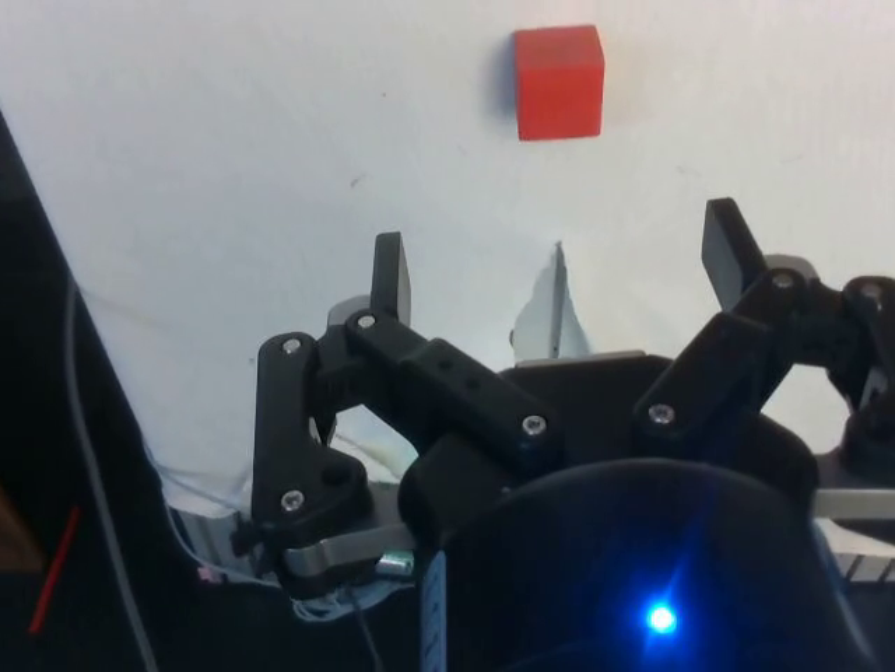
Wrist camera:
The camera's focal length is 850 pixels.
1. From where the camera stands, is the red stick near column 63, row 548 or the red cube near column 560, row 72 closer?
the red cube
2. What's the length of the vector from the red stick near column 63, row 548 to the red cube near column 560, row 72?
90.4cm
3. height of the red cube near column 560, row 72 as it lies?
5.2cm
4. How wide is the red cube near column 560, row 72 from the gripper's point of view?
4.9cm
